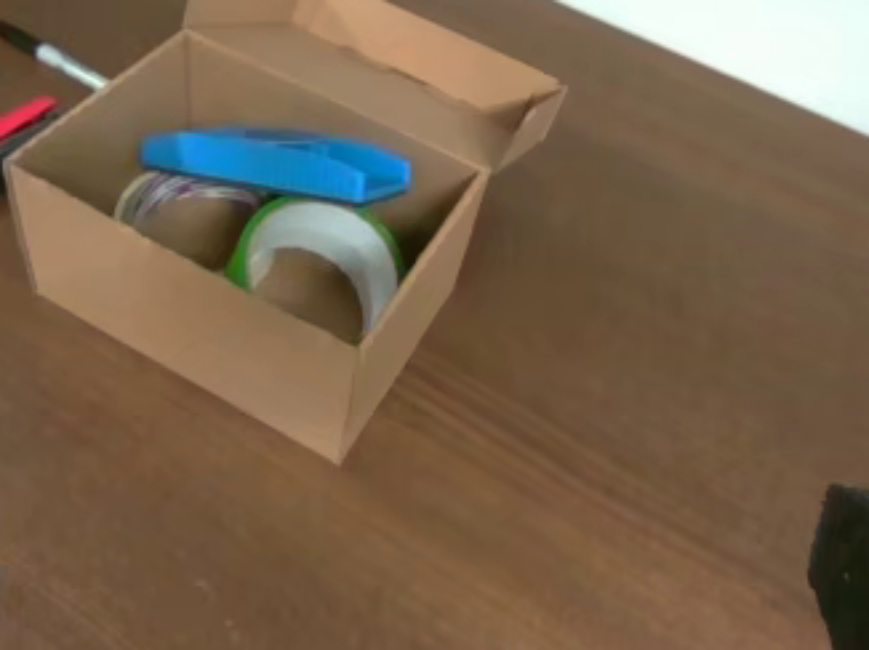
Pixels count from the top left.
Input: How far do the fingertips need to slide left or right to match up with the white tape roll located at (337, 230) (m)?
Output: Left by 0.040 m
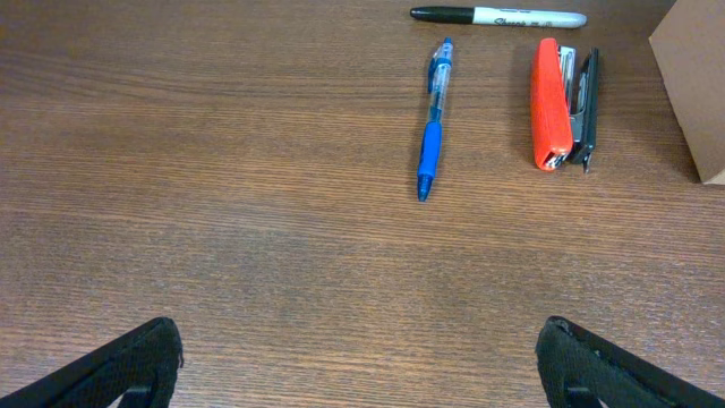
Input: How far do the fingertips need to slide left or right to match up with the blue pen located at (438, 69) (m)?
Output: Right by 0.055 m
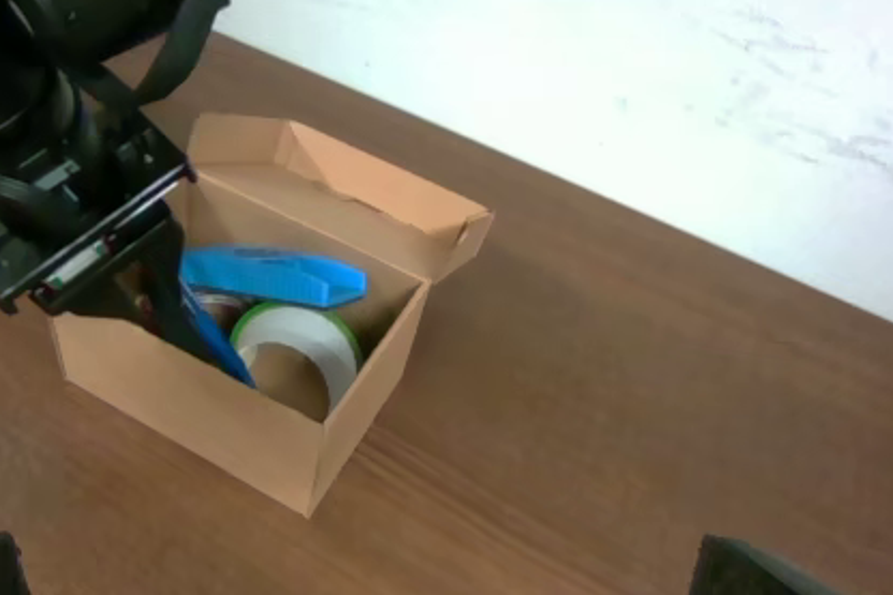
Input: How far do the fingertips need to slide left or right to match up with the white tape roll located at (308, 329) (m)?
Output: Left by 0.040 m
